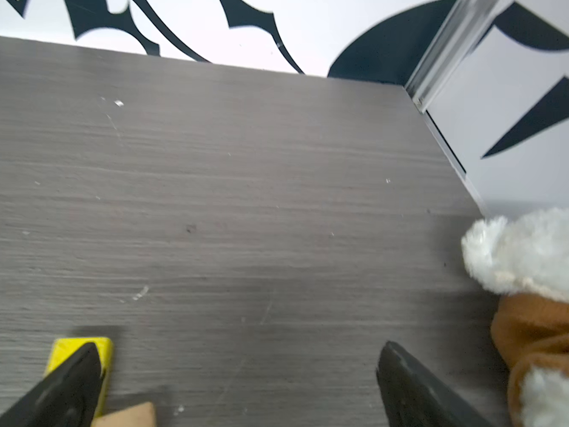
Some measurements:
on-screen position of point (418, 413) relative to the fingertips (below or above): below
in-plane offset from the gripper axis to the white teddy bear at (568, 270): 8.2 inches to the right and 1.5 inches down
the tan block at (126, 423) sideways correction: 2.5 inches to the left
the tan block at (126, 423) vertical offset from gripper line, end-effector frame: 3.2 inches down
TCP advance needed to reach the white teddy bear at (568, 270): 3.3 inches
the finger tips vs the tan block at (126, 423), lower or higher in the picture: higher
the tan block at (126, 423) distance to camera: 5.9 inches
